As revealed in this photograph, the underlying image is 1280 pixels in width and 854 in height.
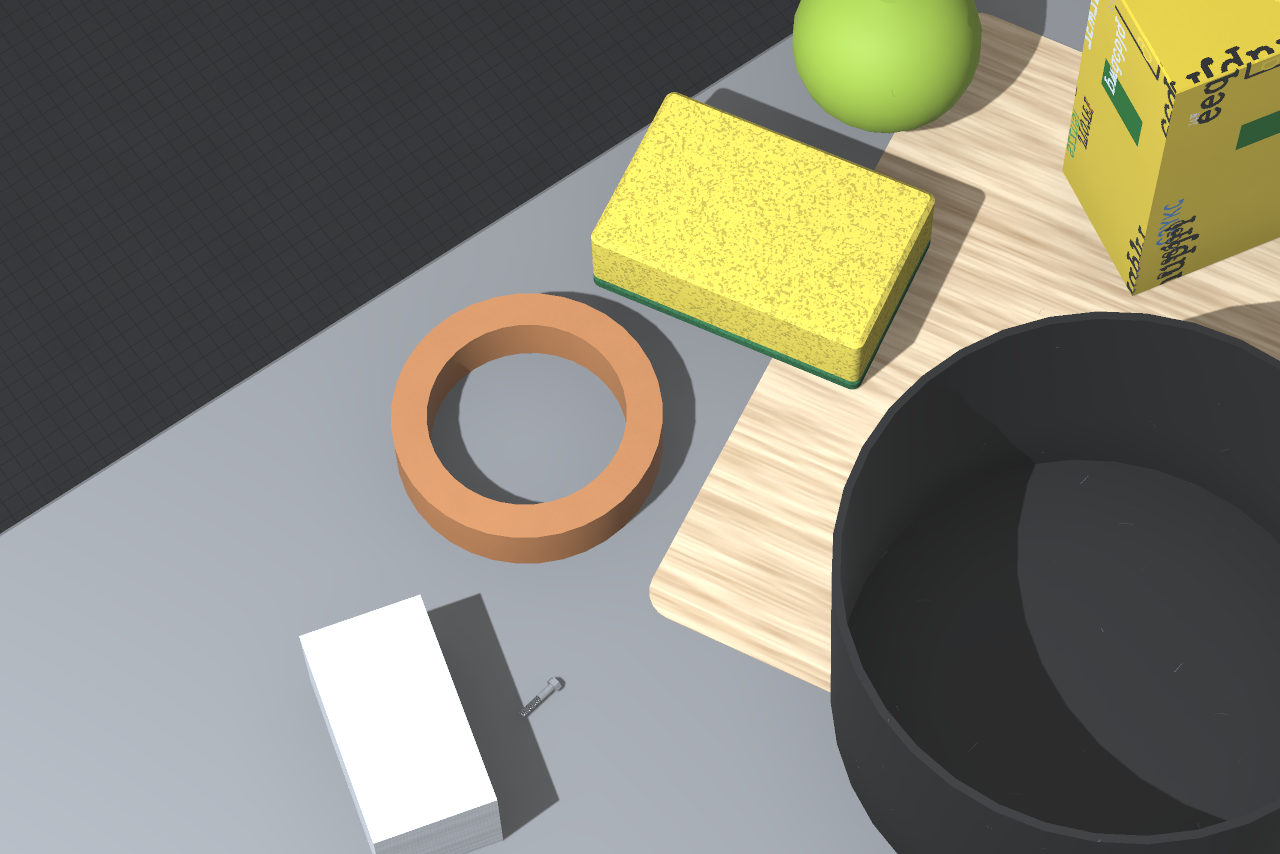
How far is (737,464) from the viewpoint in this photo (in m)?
1.444

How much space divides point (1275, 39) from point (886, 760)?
0.959ft

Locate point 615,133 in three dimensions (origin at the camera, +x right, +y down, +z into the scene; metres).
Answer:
(-0.016, -0.194, 2.496)

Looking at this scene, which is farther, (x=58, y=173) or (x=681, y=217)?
(x=58, y=173)

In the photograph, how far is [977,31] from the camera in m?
1.472

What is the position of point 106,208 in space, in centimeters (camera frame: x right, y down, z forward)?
(-35.1, -14.4, 247.8)

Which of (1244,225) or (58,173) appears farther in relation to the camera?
(58,173)

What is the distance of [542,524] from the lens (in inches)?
55.46

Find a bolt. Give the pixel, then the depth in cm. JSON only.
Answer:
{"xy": [541, 696], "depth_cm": 140.0}

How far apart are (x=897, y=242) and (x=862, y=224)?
15 mm

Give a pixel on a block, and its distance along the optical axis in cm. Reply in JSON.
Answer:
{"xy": [402, 733], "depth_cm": 135.3}

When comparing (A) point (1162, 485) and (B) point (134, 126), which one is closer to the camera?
(A) point (1162, 485)

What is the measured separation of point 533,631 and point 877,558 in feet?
0.434

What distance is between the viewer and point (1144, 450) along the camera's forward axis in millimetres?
1424

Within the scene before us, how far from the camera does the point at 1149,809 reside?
1376 mm

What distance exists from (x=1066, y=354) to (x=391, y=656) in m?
0.267

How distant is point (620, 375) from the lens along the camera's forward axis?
1435 millimetres

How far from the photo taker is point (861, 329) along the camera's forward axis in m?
1.426

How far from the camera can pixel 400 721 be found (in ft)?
4.446
